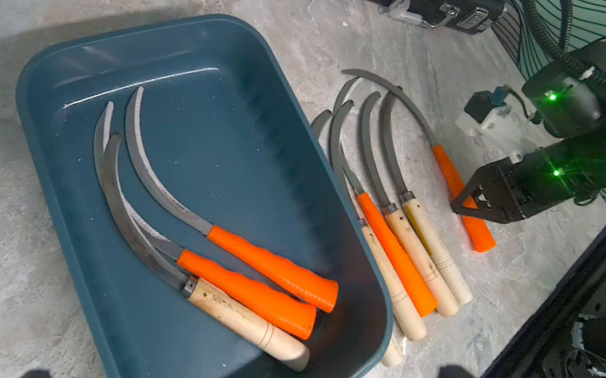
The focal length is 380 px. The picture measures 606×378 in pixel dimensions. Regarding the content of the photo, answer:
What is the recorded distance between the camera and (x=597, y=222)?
2.239ft

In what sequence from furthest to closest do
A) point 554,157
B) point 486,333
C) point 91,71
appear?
point 486,333
point 554,157
point 91,71

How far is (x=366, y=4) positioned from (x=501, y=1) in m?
0.208

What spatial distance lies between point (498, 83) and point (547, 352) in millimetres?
375

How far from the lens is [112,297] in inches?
12.84

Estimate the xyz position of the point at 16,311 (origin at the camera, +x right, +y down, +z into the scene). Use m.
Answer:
(-0.235, 0.095, 0.291)

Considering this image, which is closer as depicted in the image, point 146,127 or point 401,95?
point 146,127

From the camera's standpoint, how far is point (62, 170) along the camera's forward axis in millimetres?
327

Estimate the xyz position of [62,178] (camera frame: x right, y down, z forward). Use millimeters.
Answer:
(-222, -9, 324)

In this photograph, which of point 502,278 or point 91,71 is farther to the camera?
point 502,278

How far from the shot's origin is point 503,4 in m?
0.622

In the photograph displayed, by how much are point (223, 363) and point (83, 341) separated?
124 mm

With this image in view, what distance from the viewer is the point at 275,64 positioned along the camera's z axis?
398 mm

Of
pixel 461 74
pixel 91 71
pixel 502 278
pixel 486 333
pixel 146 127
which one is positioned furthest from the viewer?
pixel 461 74

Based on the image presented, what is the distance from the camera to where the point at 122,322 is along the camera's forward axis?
0.326 meters

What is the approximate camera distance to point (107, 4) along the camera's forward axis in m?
0.390

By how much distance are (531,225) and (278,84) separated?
0.429 metres

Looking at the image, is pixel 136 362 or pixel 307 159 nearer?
pixel 136 362

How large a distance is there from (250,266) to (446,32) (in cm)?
49.1

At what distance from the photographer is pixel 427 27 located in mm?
630

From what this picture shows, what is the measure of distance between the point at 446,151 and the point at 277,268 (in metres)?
0.311

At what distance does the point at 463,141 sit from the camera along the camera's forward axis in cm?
59.4

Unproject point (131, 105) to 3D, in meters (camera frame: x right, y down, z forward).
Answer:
(-0.179, -0.081, 0.373)
